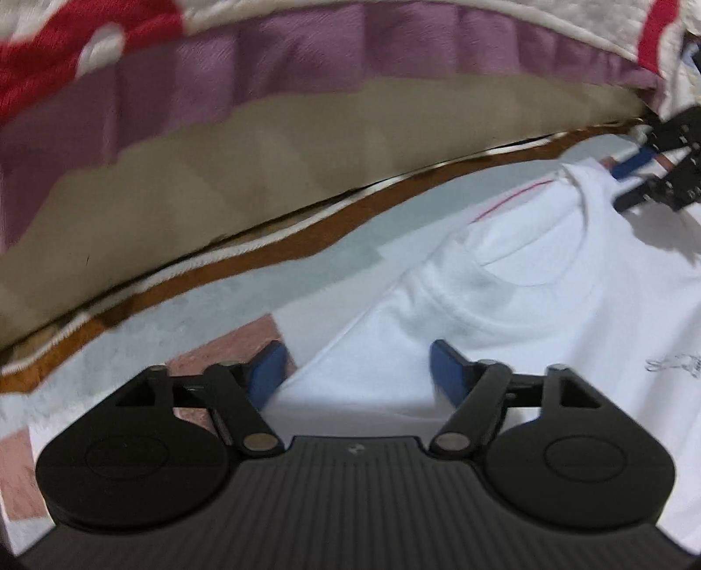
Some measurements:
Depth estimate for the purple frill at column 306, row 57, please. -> ~5.3 inches
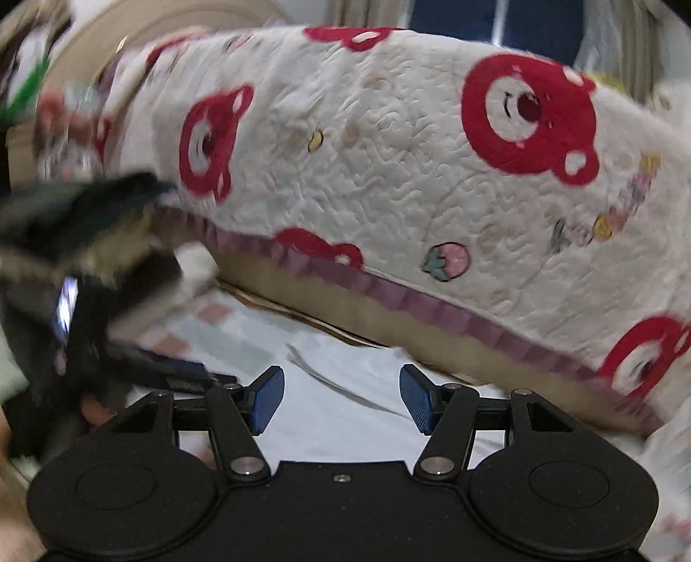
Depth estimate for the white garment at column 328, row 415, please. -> ~16.4 inches
